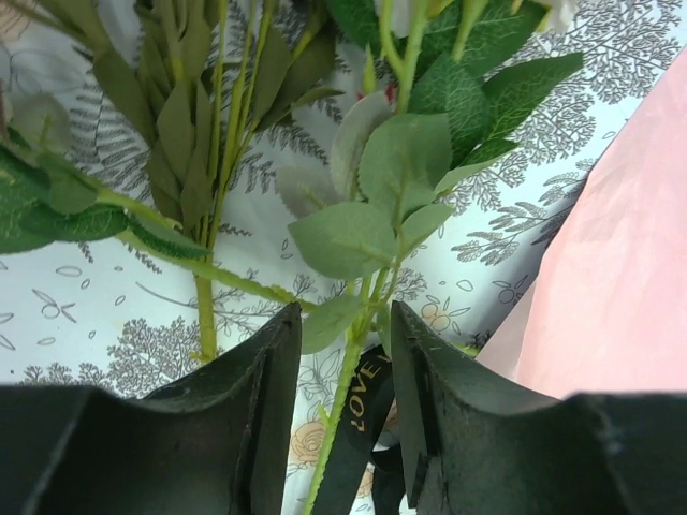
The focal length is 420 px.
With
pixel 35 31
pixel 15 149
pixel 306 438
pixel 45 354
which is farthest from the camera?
pixel 306 438

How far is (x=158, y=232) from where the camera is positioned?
0.149m

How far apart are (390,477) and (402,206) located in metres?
0.156

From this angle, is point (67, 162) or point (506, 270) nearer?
point (67, 162)

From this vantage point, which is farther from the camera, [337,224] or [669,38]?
[669,38]

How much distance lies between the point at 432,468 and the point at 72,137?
167 millimetres

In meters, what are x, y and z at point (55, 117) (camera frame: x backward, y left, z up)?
(-0.154, 0.109, 0.052)

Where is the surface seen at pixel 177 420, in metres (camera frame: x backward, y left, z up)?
(-0.043, 0.018, -0.017)

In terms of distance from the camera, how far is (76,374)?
19.3 centimetres

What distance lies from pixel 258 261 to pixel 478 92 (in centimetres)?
11.4

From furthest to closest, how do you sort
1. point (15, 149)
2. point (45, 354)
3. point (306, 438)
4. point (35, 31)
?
point (306, 438)
point (45, 354)
point (35, 31)
point (15, 149)

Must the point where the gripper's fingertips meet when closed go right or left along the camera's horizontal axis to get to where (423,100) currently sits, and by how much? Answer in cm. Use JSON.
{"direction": "right", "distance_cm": 2.9}

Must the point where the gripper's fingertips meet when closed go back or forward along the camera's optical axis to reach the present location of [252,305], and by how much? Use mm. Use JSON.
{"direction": "forward", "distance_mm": 47}

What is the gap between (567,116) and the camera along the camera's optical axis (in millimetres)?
193

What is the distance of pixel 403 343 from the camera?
0.111m

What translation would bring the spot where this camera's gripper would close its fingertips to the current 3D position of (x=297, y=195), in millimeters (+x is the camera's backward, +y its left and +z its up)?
(-8, 17, 43)

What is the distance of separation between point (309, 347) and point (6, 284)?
0.433ft

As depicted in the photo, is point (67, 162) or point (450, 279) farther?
point (450, 279)

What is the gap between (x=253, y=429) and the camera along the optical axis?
0.247ft

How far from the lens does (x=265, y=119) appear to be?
169 millimetres

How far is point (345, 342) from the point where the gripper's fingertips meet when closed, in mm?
63

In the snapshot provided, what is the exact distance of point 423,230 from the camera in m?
0.171

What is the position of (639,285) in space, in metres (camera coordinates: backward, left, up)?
(-0.225, -0.156, -0.015)

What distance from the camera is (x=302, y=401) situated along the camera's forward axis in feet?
0.701

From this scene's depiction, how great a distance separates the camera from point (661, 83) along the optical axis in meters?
0.195

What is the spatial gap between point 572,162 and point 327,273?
133 millimetres
